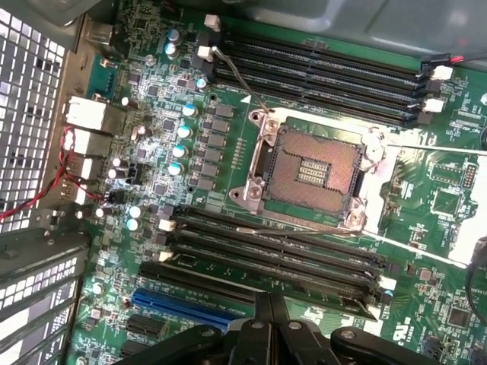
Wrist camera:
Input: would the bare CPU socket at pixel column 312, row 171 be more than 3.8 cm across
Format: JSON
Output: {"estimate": true}
